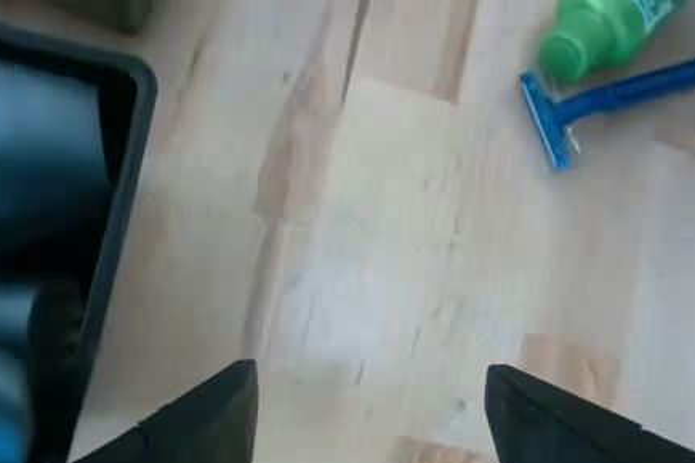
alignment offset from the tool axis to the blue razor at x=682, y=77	15 cm right, 7 cm up
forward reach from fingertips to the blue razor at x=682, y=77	16 cm
